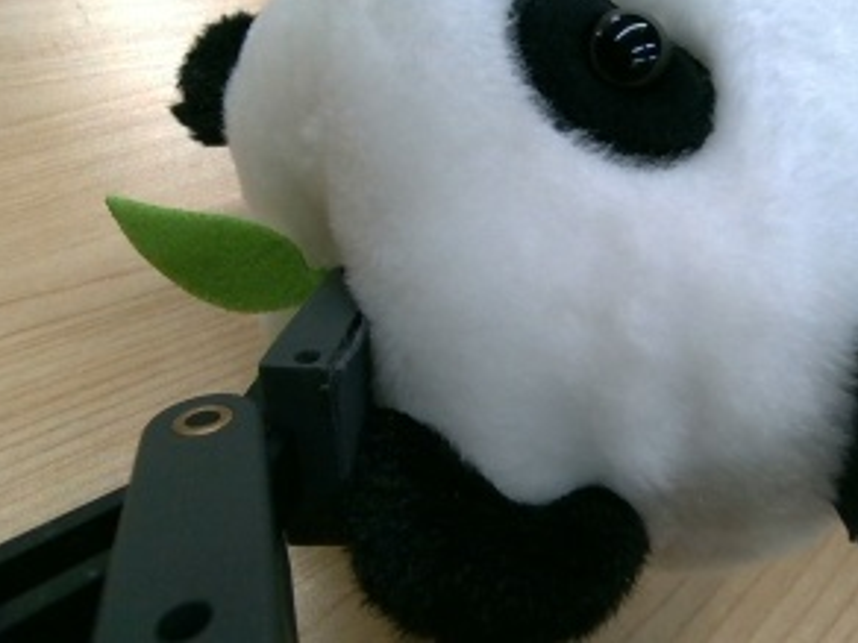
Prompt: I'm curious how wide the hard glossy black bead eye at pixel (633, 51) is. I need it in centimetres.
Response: 1.1 cm

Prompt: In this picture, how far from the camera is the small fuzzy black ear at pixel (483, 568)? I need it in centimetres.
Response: 8.5 cm

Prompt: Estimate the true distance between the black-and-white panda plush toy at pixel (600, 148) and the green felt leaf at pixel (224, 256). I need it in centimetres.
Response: 7.1 cm

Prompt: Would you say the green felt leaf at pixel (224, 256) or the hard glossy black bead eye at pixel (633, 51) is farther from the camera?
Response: The green felt leaf

